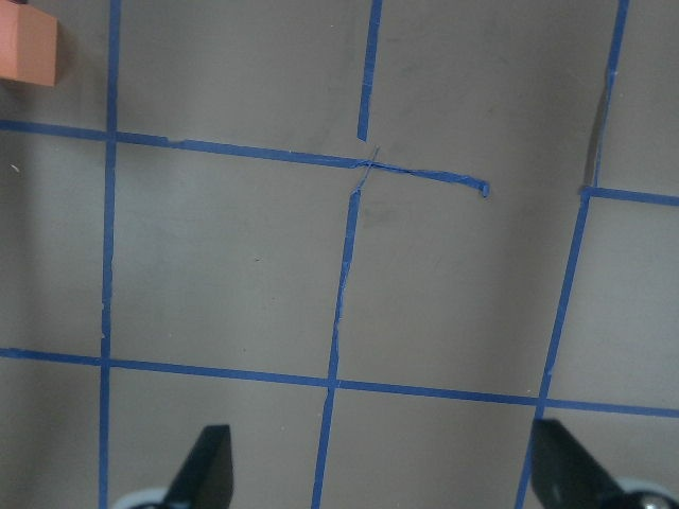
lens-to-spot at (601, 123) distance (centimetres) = 49
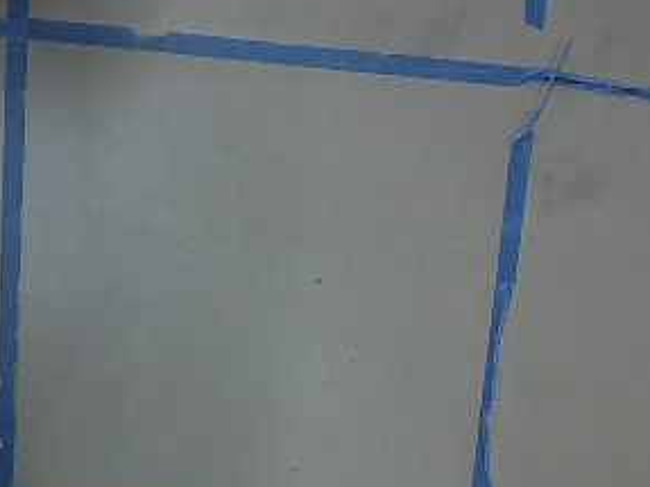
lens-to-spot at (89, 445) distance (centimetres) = 56
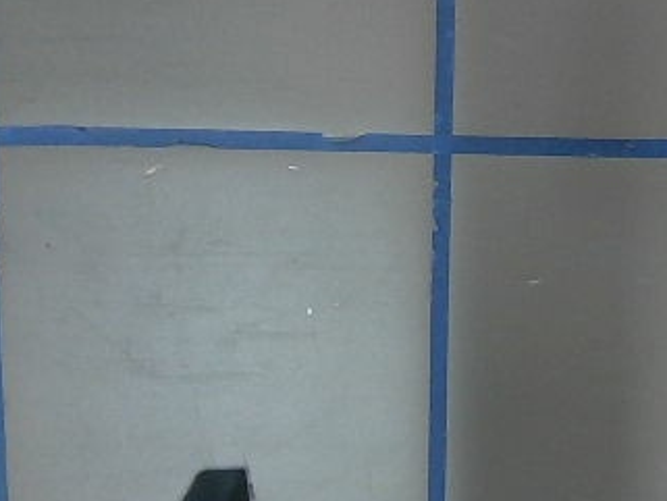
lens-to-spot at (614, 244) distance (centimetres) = 51
